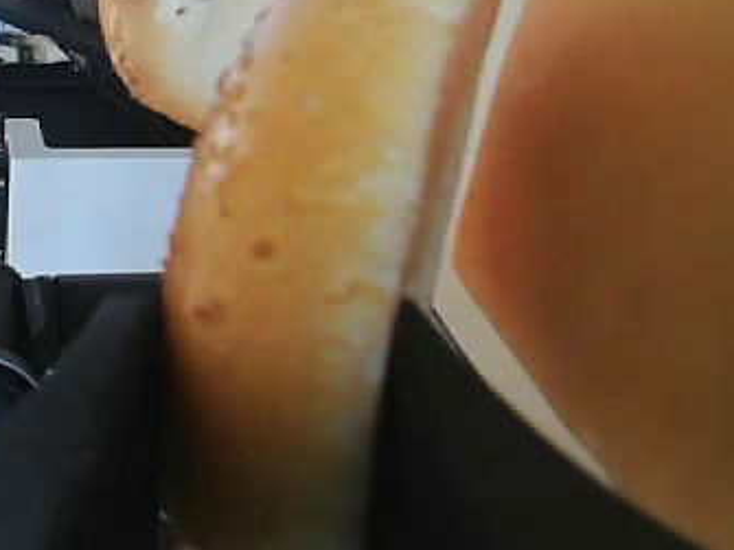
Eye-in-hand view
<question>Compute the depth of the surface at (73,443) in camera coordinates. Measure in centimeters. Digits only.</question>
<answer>8.5</answer>
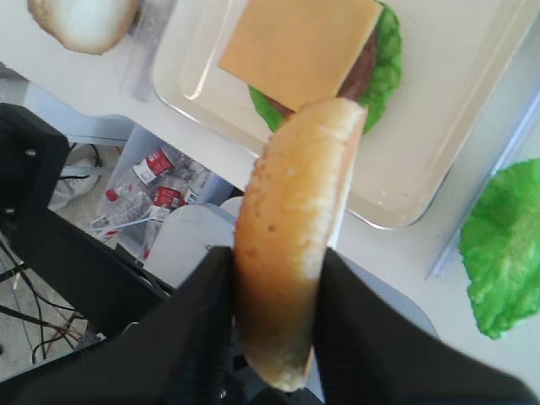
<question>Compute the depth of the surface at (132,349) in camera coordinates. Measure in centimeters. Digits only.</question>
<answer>6.7</answer>
